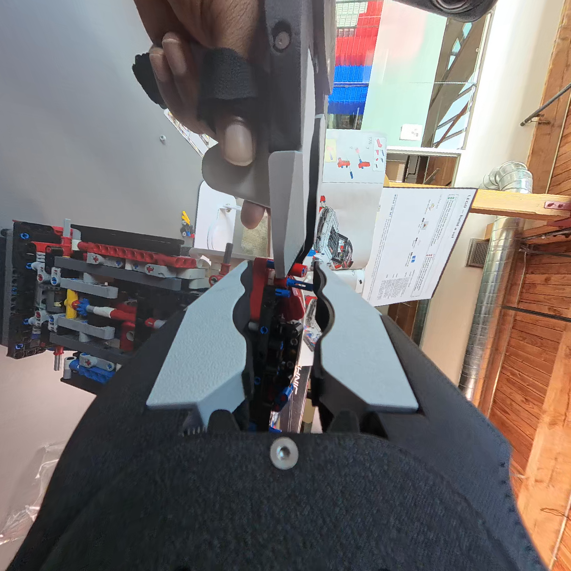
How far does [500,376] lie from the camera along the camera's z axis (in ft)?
11.162

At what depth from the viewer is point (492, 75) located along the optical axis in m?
3.326

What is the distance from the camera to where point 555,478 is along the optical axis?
7.465ft

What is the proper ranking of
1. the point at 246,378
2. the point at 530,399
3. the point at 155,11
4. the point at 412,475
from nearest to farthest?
the point at 412,475 → the point at 246,378 → the point at 155,11 → the point at 530,399

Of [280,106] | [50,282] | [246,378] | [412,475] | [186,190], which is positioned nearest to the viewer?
[412,475]

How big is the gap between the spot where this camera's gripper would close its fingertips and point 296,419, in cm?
54.1

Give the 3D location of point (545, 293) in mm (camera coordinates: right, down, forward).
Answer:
(3183, 104, 2929)

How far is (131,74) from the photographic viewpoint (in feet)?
0.975

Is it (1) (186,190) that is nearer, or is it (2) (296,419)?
(1) (186,190)

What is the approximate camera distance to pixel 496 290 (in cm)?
262.8

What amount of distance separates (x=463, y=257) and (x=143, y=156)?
4236 millimetres

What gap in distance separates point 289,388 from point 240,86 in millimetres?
168

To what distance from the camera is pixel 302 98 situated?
9.9 centimetres

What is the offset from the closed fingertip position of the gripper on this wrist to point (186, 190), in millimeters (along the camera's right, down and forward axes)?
(-179, -158, 280)

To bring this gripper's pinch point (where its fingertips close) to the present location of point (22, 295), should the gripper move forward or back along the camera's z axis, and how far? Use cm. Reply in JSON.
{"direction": "forward", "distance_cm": 5.0}

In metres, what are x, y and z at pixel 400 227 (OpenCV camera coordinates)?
(0.245, -0.123, 0.512)

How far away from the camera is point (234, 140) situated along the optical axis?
0.111 metres

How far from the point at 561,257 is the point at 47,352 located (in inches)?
170.96

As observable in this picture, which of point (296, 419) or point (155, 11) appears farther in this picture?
point (296, 419)

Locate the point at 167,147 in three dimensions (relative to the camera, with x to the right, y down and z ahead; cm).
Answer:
(-18.4, -21.5, 37.3)

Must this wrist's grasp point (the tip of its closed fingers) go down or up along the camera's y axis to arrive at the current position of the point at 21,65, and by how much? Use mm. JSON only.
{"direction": "up", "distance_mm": 173}

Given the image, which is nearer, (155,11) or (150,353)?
(150,353)

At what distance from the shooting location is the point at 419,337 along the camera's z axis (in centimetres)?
378.8

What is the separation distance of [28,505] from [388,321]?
1.415 ft

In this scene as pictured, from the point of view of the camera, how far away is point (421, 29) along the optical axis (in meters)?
3.479

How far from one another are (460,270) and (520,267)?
689 mm

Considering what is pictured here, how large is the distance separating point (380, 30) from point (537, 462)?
5.797 metres
